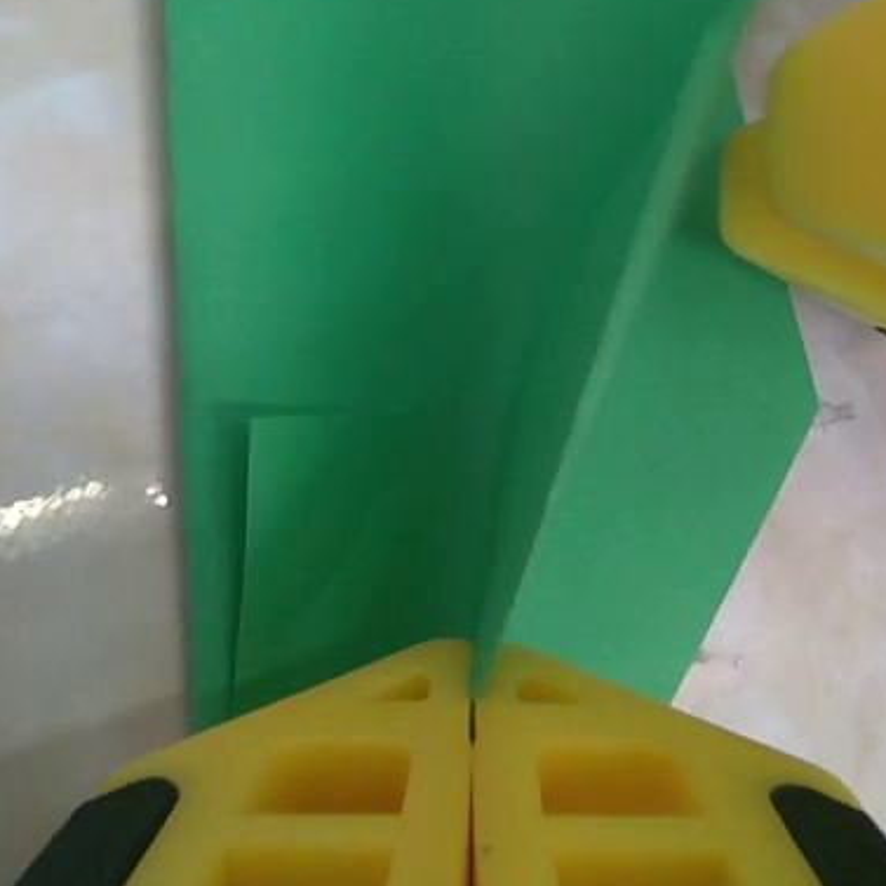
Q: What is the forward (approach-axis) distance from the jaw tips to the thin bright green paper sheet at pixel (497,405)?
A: 1.1 inches
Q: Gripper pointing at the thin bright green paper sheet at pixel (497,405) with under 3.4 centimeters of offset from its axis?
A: yes
